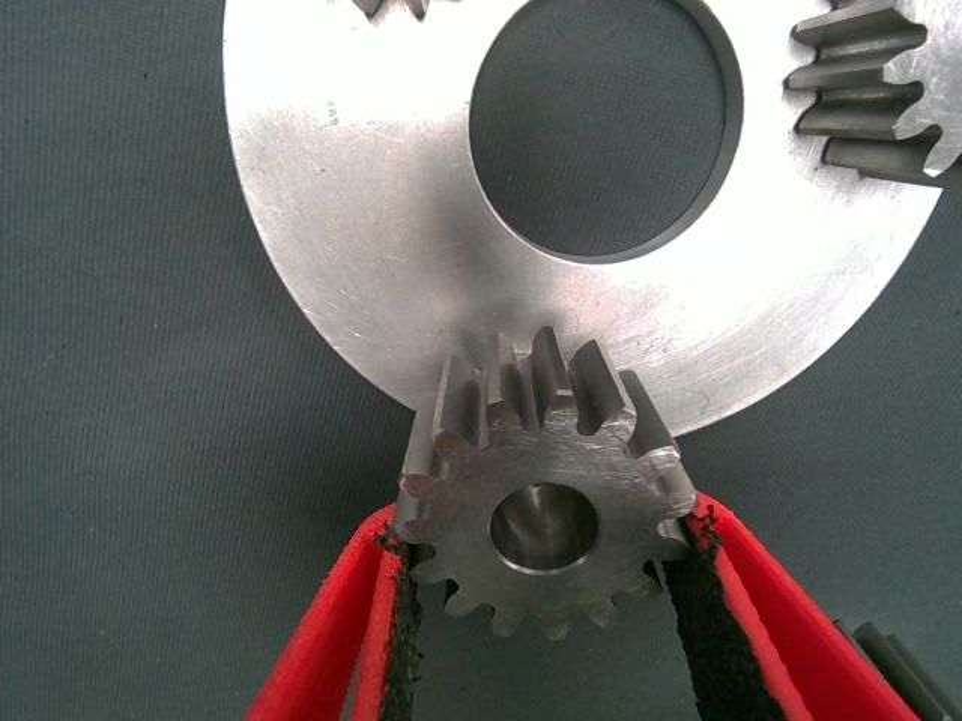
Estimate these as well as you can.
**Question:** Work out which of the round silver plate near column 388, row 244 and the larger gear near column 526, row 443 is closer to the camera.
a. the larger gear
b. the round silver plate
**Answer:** a.

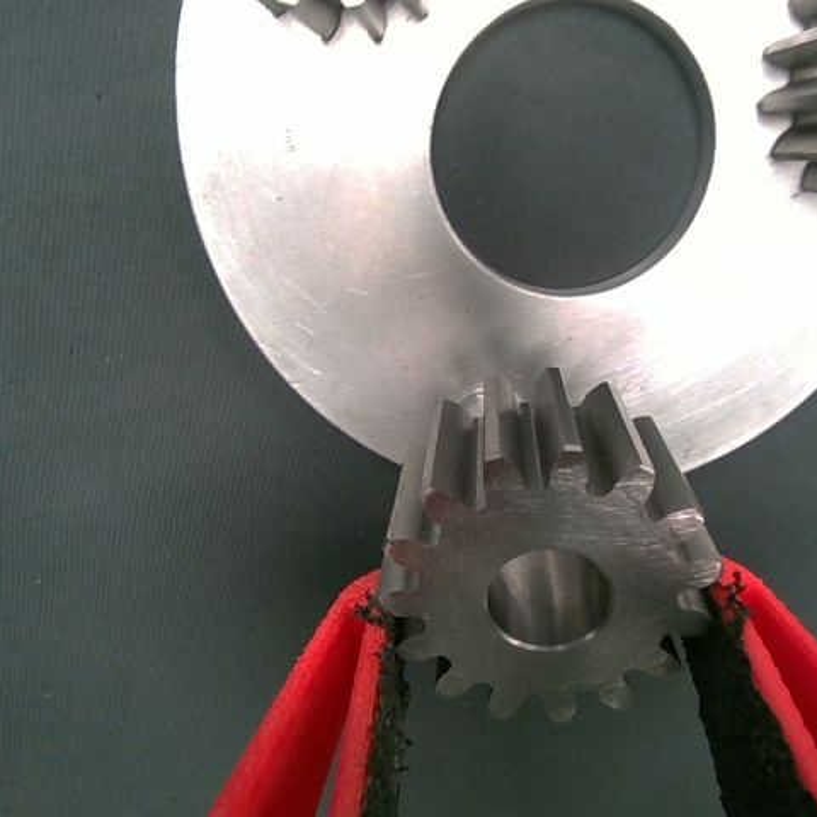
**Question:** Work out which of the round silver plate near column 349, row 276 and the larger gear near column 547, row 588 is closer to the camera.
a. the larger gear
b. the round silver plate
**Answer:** a.

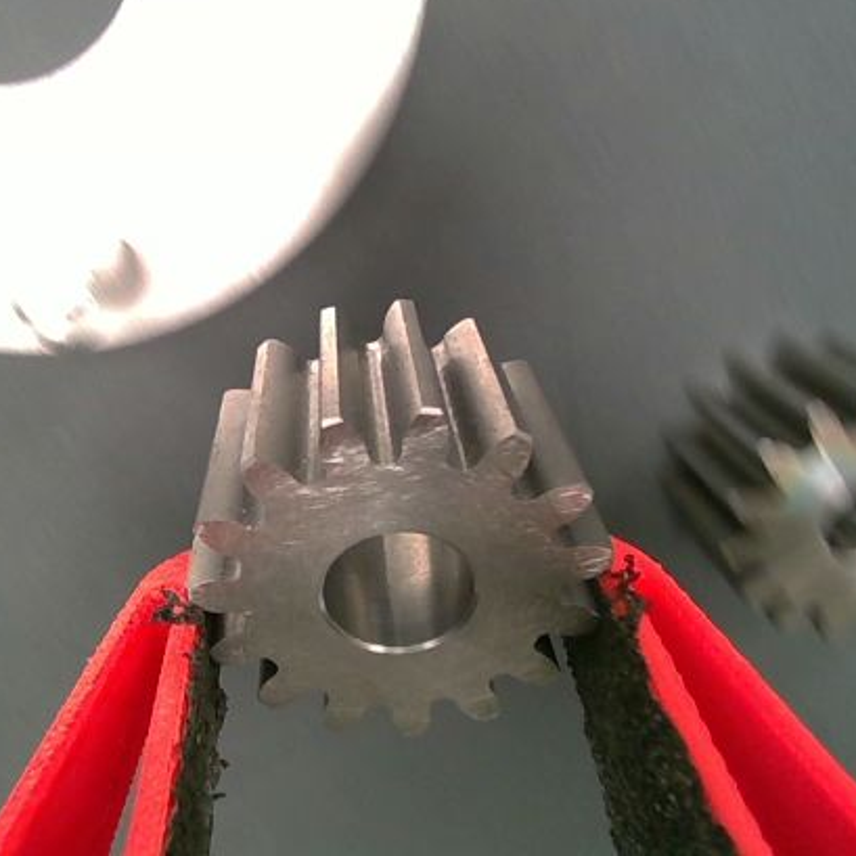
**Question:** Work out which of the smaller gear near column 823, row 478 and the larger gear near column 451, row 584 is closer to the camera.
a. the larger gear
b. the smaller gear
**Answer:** a.

